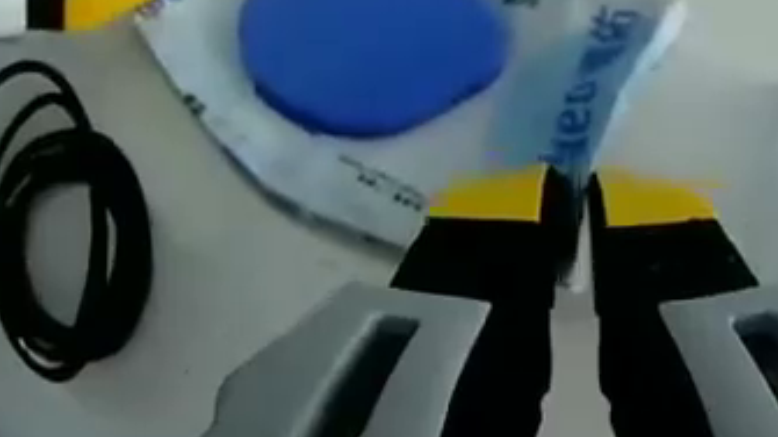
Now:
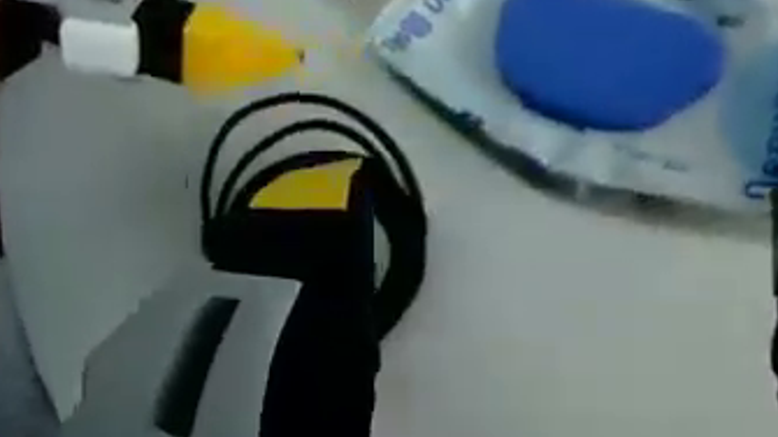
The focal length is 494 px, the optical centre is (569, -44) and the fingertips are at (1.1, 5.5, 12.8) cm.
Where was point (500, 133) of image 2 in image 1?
[218, 127]
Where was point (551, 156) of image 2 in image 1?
[266, 168]
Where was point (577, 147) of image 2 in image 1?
[299, 158]
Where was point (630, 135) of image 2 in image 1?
[371, 146]
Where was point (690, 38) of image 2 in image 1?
[471, 18]
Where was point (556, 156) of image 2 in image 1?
[271, 169]
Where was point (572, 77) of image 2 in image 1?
[314, 62]
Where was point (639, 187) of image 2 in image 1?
[361, 223]
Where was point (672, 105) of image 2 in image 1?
[431, 108]
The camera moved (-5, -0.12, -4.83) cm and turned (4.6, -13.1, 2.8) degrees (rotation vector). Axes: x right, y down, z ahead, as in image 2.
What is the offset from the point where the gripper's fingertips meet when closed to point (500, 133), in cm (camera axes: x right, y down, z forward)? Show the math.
Same point in image 1: (218, 127)
Lens distortion: too large to triangulate
Depth by eye ≈ 18.4 cm
Right of the camera ≈ -2.7 cm
Down from the camera ≈ 7.0 cm
Offset = (right, down, depth) - fingertips = (-2.7, 7.0, 18.4) - (1.1, 5.5, 12.8) = (-3.8, 1.5, 5.6) cm
Would closing now pinch that exact spot? no
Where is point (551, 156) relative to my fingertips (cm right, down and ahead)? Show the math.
Same point in image 1: (266, 168)
Lens distortion: too large to triangulate
Depth by eye ≈ 17.4 cm
Right of the camera ≈ -0.7 cm
Down from the camera ≈ 7.5 cm
Offset = (right, down, depth) - fingertips = (-0.7, 7.5, 17.4) - (1.1, 5.5, 12.8) = (-1.8, 2.0, 4.6) cm
Would closing now pinch that exact spot? no
